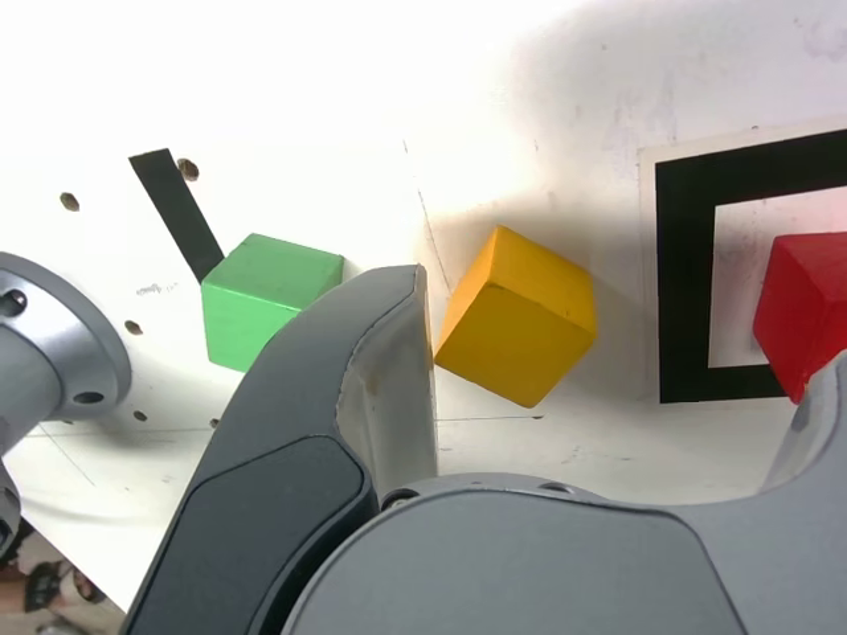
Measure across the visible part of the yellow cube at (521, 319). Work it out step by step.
Physical span ≈ 5.5 cm
Endpoints: (485, 388), (556, 254)
Span in the image = √((556 − 485)² + (388 − 254)²) = 152 px
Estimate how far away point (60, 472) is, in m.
0.357
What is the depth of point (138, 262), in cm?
23.2
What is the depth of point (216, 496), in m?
0.070
